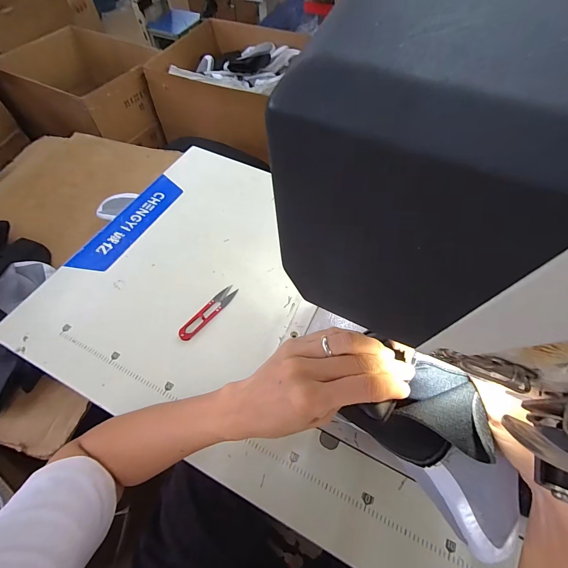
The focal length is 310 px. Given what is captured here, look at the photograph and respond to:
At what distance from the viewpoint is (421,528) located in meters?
0.359

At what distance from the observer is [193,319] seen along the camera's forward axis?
1.605 feet

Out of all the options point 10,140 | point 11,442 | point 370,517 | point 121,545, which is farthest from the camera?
point 10,140

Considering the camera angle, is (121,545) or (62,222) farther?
(62,222)

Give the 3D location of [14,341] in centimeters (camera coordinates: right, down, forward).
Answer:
(-40.4, 8.7, 45.8)

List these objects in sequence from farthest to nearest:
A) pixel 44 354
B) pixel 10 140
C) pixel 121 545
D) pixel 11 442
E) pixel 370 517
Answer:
pixel 10 140, pixel 121 545, pixel 11 442, pixel 44 354, pixel 370 517

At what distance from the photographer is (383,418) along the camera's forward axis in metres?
0.215

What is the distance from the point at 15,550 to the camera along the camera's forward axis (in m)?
0.205

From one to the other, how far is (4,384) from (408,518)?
25.56 inches

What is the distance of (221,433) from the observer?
0.894 feet

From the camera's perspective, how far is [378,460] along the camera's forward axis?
386 mm

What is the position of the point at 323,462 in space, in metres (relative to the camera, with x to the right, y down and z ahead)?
(0.051, 0.229, 0.391)

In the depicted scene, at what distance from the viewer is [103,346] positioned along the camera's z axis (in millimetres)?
464

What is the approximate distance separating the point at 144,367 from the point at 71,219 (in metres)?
0.624

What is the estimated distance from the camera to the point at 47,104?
1.225m

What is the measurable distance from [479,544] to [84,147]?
120.9 cm

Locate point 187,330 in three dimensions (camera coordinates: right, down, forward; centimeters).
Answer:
(-15.3, 7.2, 48.0)

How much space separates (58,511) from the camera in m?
0.239

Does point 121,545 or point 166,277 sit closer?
point 166,277

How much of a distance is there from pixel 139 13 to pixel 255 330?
2177 mm

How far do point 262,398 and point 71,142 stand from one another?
1.069 m

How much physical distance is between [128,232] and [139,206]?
0.214ft

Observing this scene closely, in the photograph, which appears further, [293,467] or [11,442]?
[11,442]
